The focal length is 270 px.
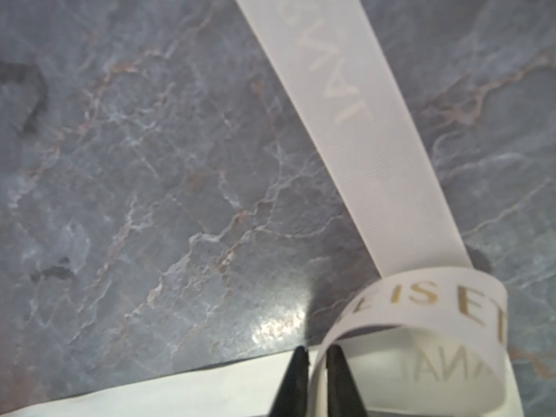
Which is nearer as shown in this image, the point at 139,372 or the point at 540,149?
the point at 540,149

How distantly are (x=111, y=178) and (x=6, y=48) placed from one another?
4.7 centimetres

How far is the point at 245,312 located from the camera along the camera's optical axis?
10.4 centimetres

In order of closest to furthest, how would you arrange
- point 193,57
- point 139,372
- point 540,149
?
1. point 540,149
2. point 193,57
3. point 139,372

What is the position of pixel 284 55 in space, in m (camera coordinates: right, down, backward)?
(0.002, -0.038, -0.070)

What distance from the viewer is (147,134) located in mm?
92

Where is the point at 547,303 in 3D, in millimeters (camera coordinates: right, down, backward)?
(79, 26, -66)

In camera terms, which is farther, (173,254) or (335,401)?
(173,254)

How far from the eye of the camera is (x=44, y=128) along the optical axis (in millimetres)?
105

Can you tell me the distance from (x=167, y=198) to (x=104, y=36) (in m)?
0.047

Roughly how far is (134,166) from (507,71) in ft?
0.363

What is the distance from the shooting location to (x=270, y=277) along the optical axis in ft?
0.310

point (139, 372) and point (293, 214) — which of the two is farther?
point (139, 372)

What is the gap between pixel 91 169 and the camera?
104 millimetres

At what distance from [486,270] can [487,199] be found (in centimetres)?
2.1

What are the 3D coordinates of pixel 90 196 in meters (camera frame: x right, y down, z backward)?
(-0.067, -0.004, -0.109)

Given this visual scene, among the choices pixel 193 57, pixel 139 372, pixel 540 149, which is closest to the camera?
pixel 540 149

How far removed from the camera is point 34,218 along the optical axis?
122mm

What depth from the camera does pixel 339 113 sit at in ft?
0.229

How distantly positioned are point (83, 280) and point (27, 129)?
5.8 cm

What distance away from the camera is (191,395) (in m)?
0.130

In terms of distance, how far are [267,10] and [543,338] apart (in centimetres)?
11.8

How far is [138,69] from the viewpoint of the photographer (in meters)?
0.086
